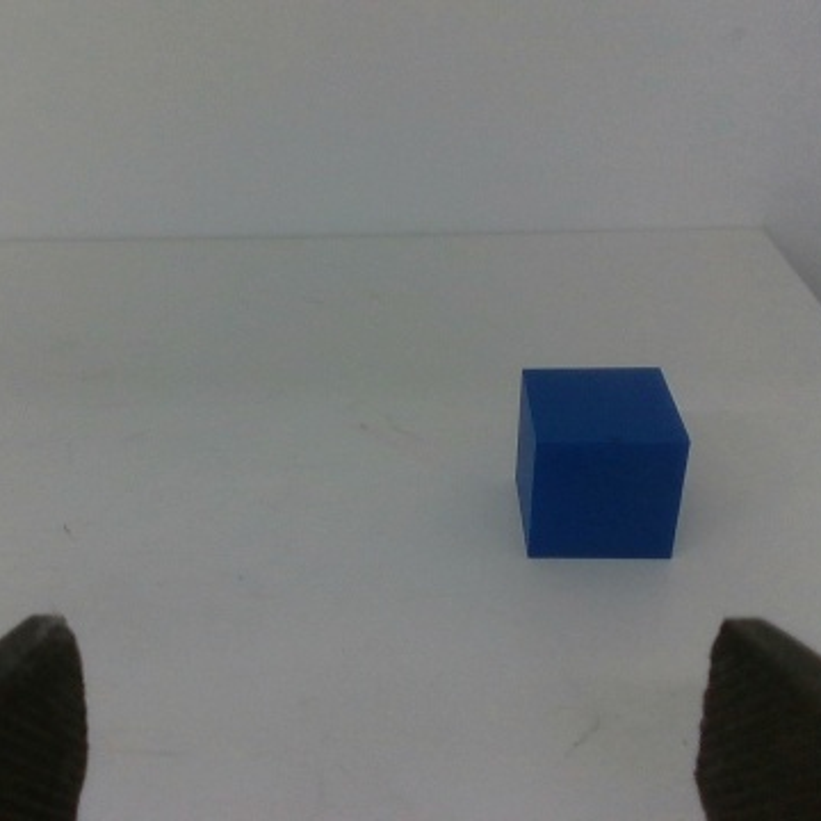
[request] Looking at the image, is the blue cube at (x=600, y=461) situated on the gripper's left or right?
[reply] right
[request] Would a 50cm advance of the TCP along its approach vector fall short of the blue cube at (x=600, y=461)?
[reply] no
